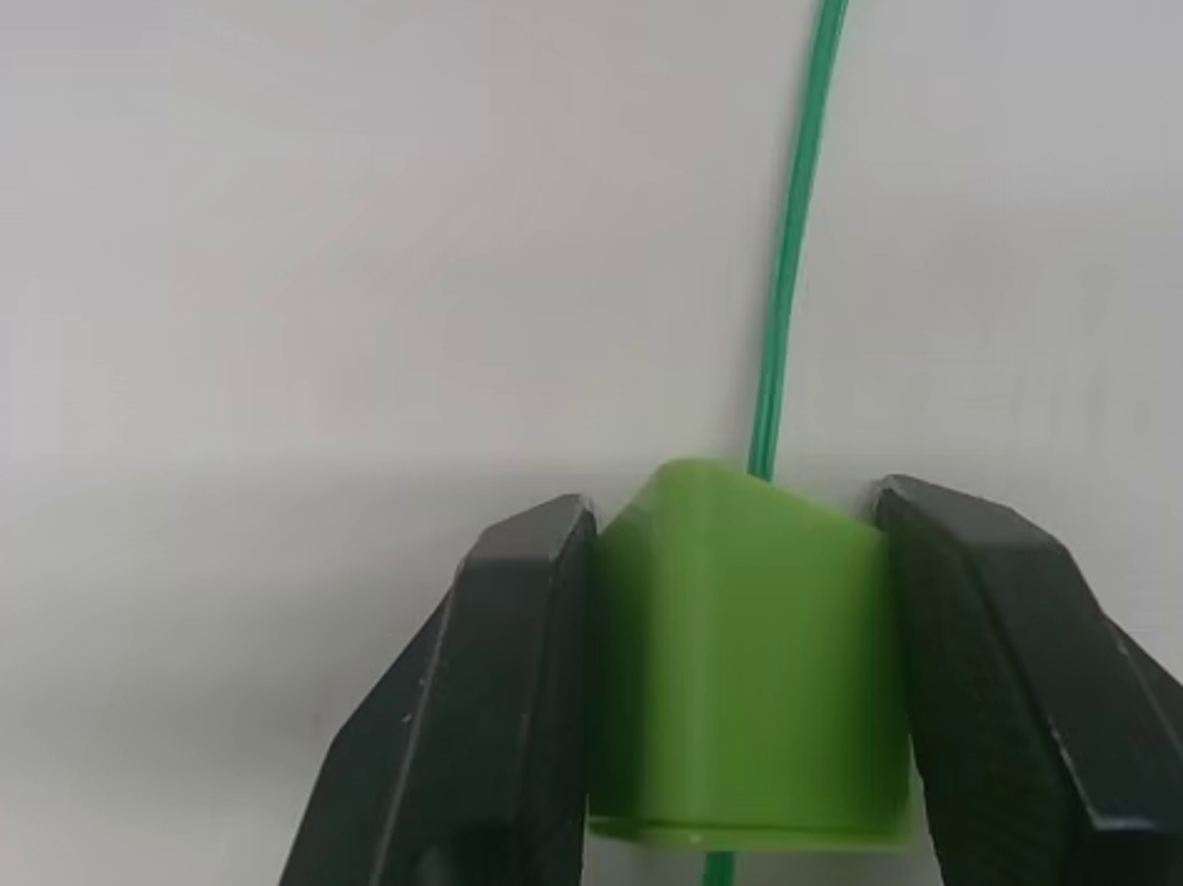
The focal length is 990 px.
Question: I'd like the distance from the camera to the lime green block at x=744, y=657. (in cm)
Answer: Roughly 8.0 cm from the viewpoint.

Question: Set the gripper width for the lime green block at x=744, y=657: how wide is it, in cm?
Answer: Maybe 2.6 cm.

